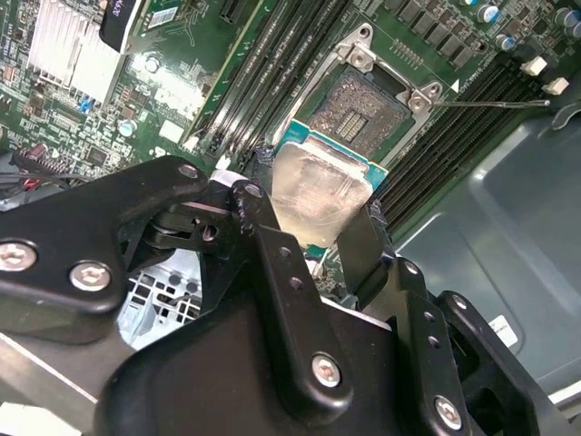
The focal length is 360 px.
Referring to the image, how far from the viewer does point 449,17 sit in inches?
7.70

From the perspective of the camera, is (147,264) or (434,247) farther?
(434,247)

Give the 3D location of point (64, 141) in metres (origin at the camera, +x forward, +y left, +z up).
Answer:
(0.239, 0.151, 0.050)

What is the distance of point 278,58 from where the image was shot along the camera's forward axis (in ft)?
0.680

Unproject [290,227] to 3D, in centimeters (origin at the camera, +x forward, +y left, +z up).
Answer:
(15.6, -0.1, -0.5)

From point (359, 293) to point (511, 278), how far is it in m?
0.112

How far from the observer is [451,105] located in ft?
0.729

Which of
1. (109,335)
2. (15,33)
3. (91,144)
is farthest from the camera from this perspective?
(91,144)

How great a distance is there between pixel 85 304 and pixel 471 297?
0.204m

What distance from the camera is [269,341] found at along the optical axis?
2.70 inches

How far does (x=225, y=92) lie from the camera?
0.215 m

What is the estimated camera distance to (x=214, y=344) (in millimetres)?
64

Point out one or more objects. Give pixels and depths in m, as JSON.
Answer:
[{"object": "cpu", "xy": [320, 186], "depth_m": 0.144}]

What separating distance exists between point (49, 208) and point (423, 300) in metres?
0.093

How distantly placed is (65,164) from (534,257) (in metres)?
0.295

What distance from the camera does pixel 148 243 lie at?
9.7 centimetres

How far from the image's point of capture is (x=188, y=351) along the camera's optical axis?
0.197 feet

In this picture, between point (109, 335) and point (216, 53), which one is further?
point (216, 53)
